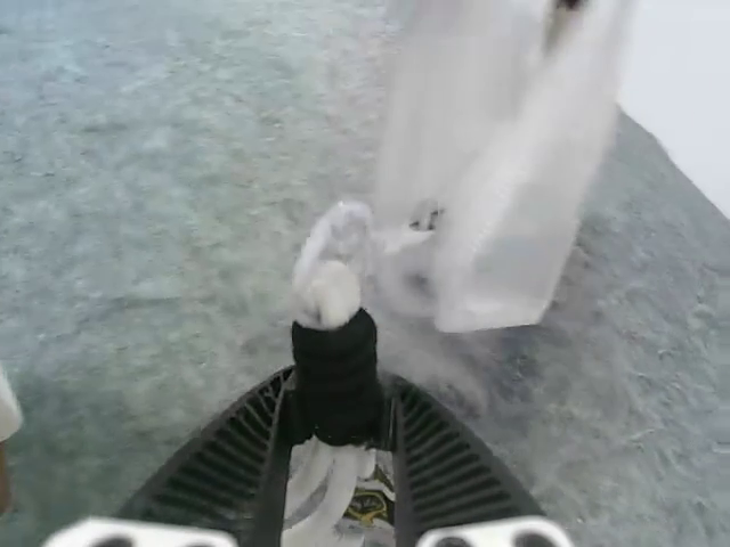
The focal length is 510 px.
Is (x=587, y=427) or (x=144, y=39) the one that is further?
(x=144, y=39)

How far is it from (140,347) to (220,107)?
0.526 ft

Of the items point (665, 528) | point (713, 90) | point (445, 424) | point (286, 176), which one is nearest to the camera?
point (445, 424)

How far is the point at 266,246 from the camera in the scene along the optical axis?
263 mm

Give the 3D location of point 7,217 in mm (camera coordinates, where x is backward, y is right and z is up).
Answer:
(-231, -166, 26)

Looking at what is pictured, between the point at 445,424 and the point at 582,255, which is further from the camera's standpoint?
the point at 582,255

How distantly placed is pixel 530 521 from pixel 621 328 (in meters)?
0.261

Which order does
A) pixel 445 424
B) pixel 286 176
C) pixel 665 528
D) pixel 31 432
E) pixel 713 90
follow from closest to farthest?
pixel 445 424 < pixel 31 432 < pixel 665 528 < pixel 286 176 < pixel 713 90

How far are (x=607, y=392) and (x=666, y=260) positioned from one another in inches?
5.35

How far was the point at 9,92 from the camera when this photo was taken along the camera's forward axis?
26.9 cm

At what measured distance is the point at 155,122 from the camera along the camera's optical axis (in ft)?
0.944

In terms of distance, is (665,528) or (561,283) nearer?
(665,528)

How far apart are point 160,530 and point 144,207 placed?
214mm

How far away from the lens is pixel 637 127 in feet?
1.467

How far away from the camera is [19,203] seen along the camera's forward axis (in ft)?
0.774

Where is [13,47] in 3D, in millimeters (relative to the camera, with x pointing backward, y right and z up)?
(-288, -205, 128)

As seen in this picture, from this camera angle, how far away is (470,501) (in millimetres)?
85

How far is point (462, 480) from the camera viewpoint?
3.54 inches

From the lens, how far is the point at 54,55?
293mm

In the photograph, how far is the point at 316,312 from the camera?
0.115 m

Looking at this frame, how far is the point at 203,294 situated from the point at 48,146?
11.4 cm

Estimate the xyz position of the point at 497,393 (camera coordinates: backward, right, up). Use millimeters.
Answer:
(-250, 58, -58)

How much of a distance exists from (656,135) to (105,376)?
450 mm
